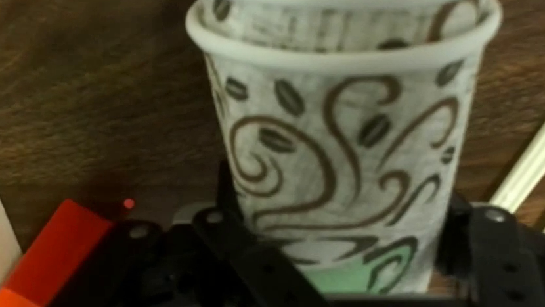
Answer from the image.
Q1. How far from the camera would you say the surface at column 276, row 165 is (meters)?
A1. ~0.115m.

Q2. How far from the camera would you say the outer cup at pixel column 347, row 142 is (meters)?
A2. ~0.108m.

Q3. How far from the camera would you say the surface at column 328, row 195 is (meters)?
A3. ~0.118m.

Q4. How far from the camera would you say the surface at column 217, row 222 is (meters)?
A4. ~0.122m.

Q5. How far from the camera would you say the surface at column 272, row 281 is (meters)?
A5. ~0.093m.

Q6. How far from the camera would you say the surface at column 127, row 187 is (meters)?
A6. ~0.202m.

